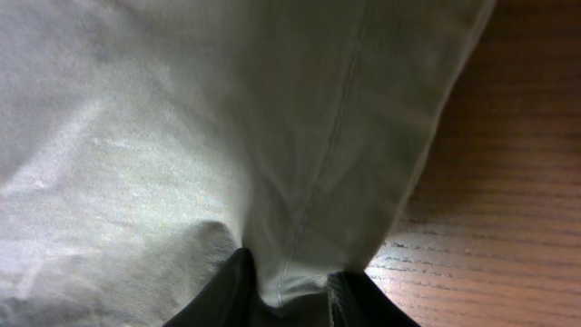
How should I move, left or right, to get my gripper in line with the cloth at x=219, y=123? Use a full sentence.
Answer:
Relative to the gripper, the cloth at x=219, y=123 is on the left.
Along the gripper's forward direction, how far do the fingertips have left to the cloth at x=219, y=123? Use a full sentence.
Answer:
The approach depth from the fingertips to the cloth at x=219, y=123 is about 1.3 centimetres.
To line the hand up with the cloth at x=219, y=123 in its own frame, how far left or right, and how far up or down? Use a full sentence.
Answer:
The alignment correction needed for the cloth at x=219, y=123 in the gripper's frame is 2.0 centimetres left and 4.5 centimetres up.
